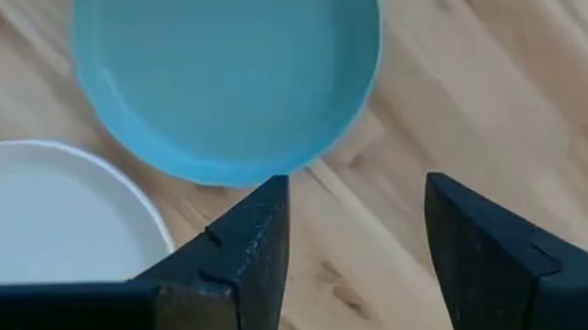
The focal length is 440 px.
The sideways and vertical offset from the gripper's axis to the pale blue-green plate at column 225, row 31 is 7.0 centimeters left and 0.9 centimeters up.
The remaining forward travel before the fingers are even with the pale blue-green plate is 18.3 centimeters.
